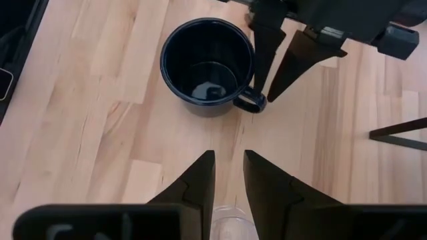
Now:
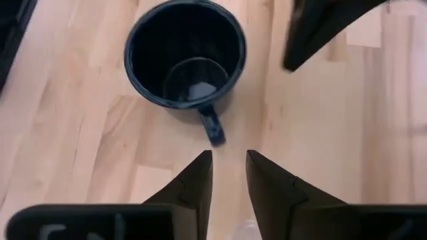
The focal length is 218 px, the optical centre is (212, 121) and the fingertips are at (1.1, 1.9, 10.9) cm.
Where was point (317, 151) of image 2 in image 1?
[279, 151]
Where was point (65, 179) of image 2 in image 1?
[70, 171]
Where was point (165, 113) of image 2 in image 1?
[157, 115]
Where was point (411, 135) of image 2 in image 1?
[353, 140]
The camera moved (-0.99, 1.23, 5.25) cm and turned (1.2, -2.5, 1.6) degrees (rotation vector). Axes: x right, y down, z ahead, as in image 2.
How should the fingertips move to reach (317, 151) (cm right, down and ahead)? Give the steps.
Match in image 1: (279, 151)
Lens distortion: small
Without the rotation = (279, 151) rotated by (-1.2, 2.5, -1.6) degrees = (291, 154)
Parallax in x = 291 - 317 = -26 px
Pixels from centre = 291 - 212 = 79 px
Depth = (focal length * move right - pixels from centre * move ahead) / parallax = (218 * (-0.99) - 79 * 5.25) / (-26) = (-215.82 - 414.75) / (-26) = -630.57 / (-26) = 24.3 cm
Right of the camera = (x - centre x) * depth / focal length = (317 - 212) * 24.3 / 218 = 11.7 cm
Down from the camera = (y - centre y) * depth / focal length = (151 - 121) * 24.3 / 218 = 3.3 cm
Offset = (right, down, depth) - fingertips = (11.7, 3.3, 24.3) - (1.1, 1.9, 10.9) = (10.6, 1.4, 13.4) cm
Between the fingers? no
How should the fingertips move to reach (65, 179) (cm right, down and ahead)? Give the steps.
Match in image 1: (70, 171)
Lens distortion: small
Without the rotation = (70, 171) rotated by (-1.2, 2.5, -1.6) degrees = (84, 178)
Parallax in x = 84 - 65 = 19 px
Pixels from centre = 84 - 212 = -128 px
Depth = (focal length * move right - pixels from centre * move ahead) / parallax = (218 * (-0.99) - (-128) * 5.25) / 19 = (-215.82 - (-672)) / 19 = 456.18 / 19 = 24.0 cm
Right of the camera ~ -16.4 cm
Down from the camera ~ 6.5 cm
Offset = (right, down, depth) - fingertips = (-16.4, 6.5, 24.0) - (1.1, 1.9, 10.9) = (-17.5, 4.6, 13.1) cm
Between the fingers? no
